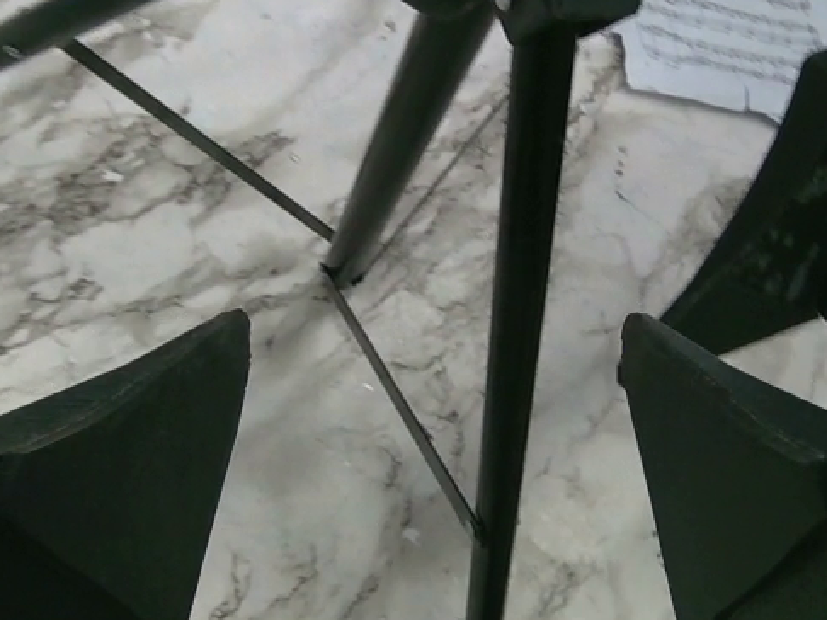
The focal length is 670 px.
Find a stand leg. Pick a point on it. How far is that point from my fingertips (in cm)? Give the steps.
Where the fingertips would meet: pixel (434, 330), depth ~ 14.9 cm
Stand leg: pixel (540, 62), depth ~ 12.7 cm
Ahead = object depth - fingertip depth = 12.7 - 14.9 = -2.2 cm
Right of the fingertips ~ 2.1 cm
Down from the fingertips ~ -5.3 cm
Total distance = sqrt(ahead**2 + right**2 + down**2) = sqrt((-2.2)**2 + 2.1**2 + (-5.3)**2) = 6.1 cm
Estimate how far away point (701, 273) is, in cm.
21.3
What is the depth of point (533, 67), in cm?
12.7
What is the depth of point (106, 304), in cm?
30.1
